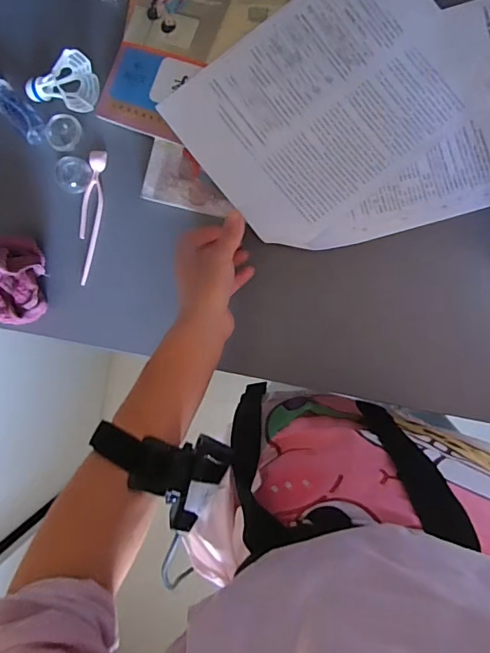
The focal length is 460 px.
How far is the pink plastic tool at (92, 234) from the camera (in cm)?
53.4
